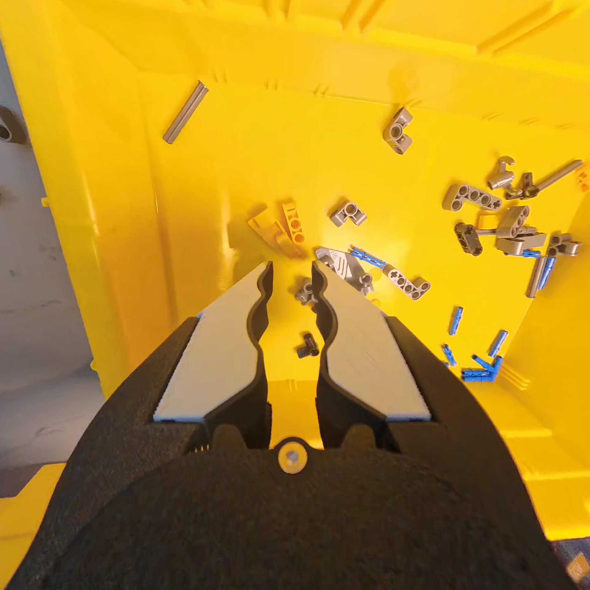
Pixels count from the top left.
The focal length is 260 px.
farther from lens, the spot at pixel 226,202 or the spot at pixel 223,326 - the spot at pixel 226,202
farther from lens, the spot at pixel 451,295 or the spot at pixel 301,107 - the spot at pixel 451,295
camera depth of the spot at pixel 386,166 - 0.14 meters
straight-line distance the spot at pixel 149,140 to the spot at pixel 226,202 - 0.04 meters
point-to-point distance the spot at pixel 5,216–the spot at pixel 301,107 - 0.16 meters
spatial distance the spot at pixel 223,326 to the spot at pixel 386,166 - 0.12 meters
